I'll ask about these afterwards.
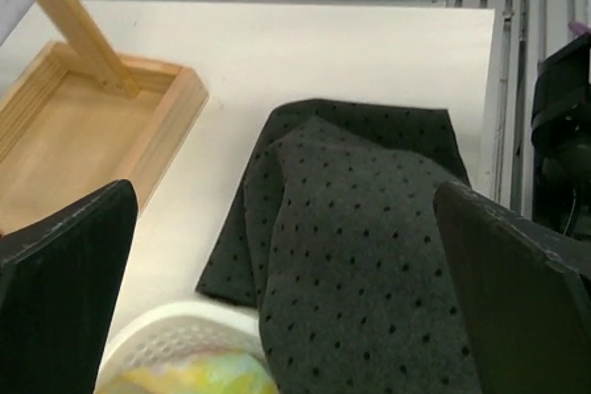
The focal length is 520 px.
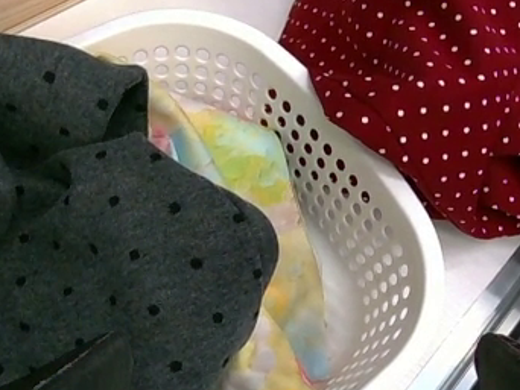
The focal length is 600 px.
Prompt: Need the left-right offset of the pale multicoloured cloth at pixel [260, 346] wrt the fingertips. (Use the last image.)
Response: Left: 2.7 cm

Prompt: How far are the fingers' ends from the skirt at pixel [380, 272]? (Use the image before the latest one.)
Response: Approximately 19.6 cm

